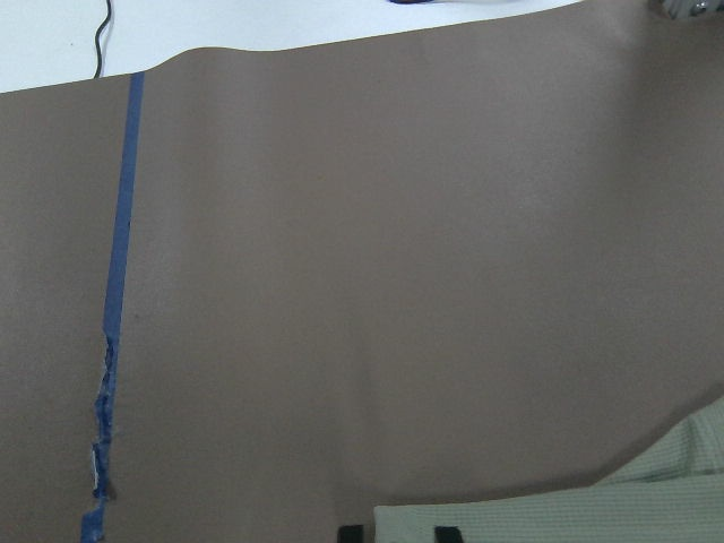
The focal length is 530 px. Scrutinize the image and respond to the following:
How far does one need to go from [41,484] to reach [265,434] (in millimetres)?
110

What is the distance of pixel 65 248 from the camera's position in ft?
1.03

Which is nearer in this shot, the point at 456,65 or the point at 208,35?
the point at 456,65

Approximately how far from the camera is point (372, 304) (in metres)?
0.28

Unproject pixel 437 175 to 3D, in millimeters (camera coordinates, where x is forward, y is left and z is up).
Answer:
(316, -45, 59)

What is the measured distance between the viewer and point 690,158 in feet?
1.01

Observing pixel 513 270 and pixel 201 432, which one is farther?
pixel 513 270

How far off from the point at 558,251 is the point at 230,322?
182mm

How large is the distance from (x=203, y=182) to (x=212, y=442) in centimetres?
15.8

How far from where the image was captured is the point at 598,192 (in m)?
0.30

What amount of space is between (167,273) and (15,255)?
0.325 feet

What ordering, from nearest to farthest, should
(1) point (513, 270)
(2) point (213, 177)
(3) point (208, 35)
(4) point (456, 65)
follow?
(1) point (513, 270) < (2) point (213, 177) < (4) point (456, 65) < (3) point (208, 35)

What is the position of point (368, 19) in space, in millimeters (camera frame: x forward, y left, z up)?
(540, -6, 262)

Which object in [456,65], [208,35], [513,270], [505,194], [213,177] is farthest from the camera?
[208,35]

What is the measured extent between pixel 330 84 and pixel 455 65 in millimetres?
85

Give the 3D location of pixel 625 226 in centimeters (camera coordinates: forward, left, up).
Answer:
(29.0, -14.5, 2.6)

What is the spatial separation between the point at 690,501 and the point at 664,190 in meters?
0.17

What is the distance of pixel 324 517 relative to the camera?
0.774 ft

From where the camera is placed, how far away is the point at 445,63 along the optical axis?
0.36 metres

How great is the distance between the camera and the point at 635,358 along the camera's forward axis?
0.26 metres

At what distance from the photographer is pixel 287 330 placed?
0.28m

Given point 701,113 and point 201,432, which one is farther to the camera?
point 701,113

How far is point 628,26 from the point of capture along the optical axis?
360 millimetres
